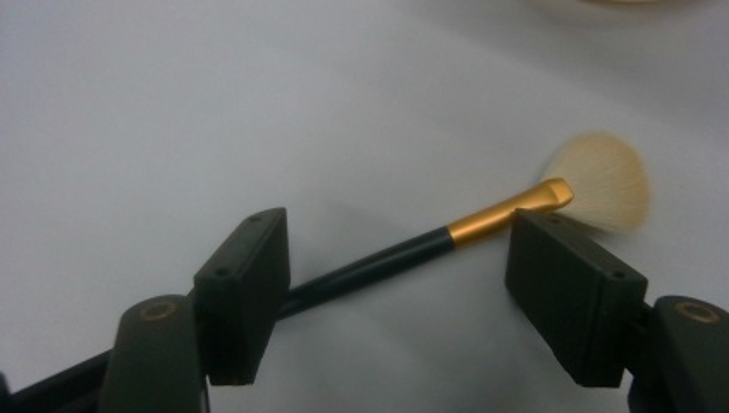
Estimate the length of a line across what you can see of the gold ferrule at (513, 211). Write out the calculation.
True span ≈ 3.5 cm
Edge pixels: (452, 239), (568, 187)
Span in the image = √((568 − 452)² + (239 − 187)²) = 127 px
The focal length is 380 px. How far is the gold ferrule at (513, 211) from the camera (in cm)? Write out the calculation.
Distance from the camera = focal length × true span ÷ span in the image = 380 × 3.5 ÷ 127 = 10.5 cm
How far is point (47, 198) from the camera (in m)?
0.131
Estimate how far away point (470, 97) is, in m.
0.122
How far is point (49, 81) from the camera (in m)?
0.141
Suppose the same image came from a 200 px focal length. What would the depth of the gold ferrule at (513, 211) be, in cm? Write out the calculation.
Distance from the camera = focal length × true span ÷ span in the image = 200 × 3.5 ÷ 127 = 5.5 cm
